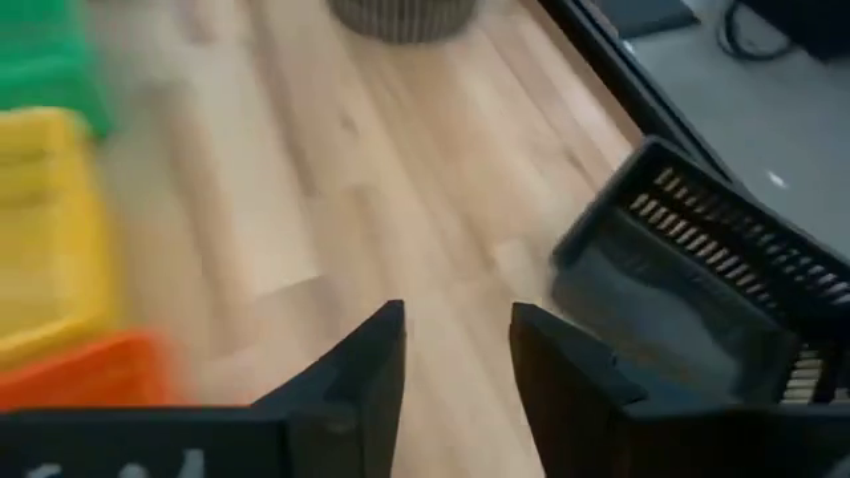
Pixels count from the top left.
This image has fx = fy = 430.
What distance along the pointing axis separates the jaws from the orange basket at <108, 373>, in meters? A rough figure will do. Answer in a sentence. The approach depth from the fingertips to the orange basket at <108, 373> is about 0.04 m.
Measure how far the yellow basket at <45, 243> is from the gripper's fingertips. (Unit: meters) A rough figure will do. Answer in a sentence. The yellow basket at <45, 243> is located 0.25 m from the end effector's fingertips.
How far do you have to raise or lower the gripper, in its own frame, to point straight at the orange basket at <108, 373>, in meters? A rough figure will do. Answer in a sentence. The gripper's vertical error to the orange basket at <108, 373>, expressed in its own frame, is 0.05 m down.
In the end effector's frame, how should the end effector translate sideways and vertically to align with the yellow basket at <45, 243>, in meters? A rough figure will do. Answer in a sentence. The sideways and vertical offset from the gripper's axis to the yellow basket at <45, 243> is 0.22 m to the left and 0.03 m down.
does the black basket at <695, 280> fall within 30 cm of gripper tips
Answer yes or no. yes
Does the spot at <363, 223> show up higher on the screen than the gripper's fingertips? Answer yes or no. Yes.
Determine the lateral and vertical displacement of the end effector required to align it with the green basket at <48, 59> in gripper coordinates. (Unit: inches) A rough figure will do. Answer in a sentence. The sideways and vertical offset from the gripper's axis to the green basket at <48, 59> is 9 in to the left and 3 in up.
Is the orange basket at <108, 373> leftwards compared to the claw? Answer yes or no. yes
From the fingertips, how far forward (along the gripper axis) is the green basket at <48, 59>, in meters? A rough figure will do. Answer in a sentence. The along-axis distance from the fingertips to the green basket at <48, 59> works out to 0.16 m.
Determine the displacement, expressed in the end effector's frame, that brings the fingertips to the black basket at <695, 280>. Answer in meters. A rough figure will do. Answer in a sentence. The fingertips will meet the black basket at <695, 280> after a gripper-frame move of 0.16 m to the right, 0.06 m down and 0.15 m forward.
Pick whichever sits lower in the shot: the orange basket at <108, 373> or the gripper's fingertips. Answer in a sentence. The orange basket at <108, 373> is lower in the shot.
